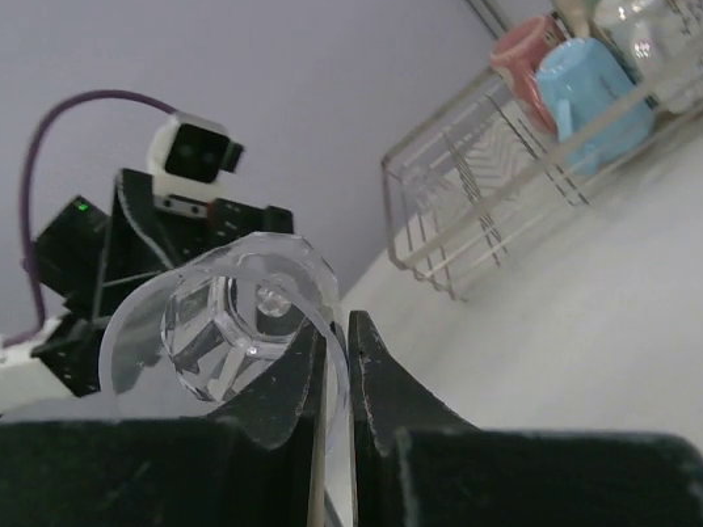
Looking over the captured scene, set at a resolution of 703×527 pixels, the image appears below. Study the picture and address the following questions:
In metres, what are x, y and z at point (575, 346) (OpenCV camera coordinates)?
(0.193, 0.072, 0.443)

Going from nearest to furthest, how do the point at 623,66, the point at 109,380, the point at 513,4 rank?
the point at 109,380, the point at 623,66, the point at 513,4

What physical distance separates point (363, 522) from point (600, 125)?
482 millimetres

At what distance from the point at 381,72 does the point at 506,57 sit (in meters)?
0.281

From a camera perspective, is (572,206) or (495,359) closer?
(495,359)

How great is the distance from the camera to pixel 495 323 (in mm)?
535

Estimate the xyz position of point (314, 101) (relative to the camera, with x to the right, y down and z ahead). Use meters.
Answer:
(-0.059, -0.256, 0.806)

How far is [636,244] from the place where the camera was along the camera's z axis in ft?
1.527

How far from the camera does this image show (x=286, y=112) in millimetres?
796

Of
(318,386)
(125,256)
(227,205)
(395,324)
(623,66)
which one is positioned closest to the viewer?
(318,386)

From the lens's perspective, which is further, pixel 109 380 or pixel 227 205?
pixel 227 205

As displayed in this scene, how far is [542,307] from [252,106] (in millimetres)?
519

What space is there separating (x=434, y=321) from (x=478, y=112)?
387 millimetres

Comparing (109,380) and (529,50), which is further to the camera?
(529,50)

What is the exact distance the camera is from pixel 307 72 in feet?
2.604

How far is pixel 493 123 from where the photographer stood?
82.1cm

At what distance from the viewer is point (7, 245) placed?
71.3 cm

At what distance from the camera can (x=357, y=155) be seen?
84.8cm

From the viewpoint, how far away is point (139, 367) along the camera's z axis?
14.9 centimetres

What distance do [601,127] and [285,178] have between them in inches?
19.26

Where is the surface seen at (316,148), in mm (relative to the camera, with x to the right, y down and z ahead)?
(-56, -185, 824)

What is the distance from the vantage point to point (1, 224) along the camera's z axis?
70.6 cm

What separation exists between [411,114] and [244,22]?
0.301 metres
